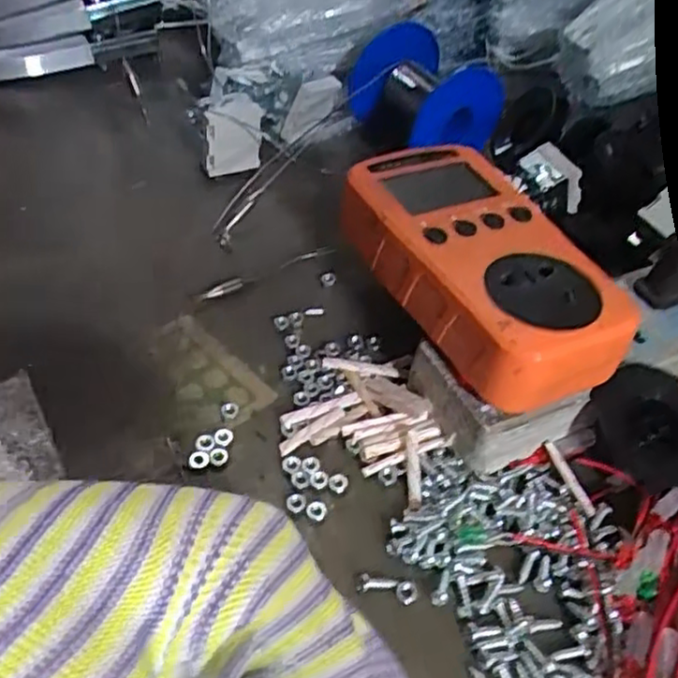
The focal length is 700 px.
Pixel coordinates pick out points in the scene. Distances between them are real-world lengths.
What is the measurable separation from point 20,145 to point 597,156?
31.8 centimetres

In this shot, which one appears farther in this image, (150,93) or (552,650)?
(150,93)

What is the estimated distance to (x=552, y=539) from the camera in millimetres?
256

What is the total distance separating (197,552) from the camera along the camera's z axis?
13.0cm

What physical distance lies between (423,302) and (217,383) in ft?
0.304

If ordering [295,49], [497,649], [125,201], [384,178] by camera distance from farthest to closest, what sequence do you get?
1. [295,49]
2. [125,201]
3. [384,178]
4. [497,649]

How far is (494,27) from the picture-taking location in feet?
1.547

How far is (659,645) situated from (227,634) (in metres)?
0.164

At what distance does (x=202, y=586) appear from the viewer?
129 mm

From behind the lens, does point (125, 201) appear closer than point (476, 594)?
No

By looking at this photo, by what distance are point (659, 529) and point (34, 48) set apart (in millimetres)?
422

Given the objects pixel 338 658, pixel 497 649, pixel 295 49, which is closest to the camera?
pixel 338 658

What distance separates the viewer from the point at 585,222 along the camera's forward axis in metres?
0.369

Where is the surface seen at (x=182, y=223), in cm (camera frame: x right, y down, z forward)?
(-8.0, -5.9, 35.7)

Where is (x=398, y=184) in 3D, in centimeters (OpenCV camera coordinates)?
(2.5, -6.5, 29.8)

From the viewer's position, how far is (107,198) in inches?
14.34

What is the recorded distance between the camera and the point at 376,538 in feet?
0.828

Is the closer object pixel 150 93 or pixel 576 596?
pixel 576 596

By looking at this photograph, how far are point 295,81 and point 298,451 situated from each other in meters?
0.231

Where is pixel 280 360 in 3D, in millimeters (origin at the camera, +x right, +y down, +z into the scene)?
(-26, 9, 306)

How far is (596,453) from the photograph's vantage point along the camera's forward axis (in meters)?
0.282

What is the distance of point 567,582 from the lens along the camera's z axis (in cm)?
24.6

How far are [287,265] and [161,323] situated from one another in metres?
0.073
